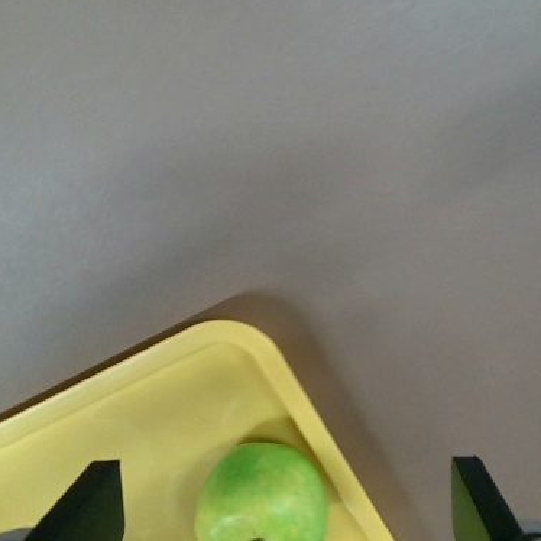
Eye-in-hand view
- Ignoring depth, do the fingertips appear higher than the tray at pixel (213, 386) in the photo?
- No.
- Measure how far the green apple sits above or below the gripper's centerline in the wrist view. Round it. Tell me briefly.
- 4in down in the tool frame.
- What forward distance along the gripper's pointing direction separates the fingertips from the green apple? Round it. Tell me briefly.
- Something like 6in.
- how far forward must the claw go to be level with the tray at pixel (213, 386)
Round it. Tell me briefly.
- The tray: 8in.
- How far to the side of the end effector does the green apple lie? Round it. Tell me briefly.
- For the green apple: 1in to the left.
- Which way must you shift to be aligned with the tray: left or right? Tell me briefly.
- I'd say left.
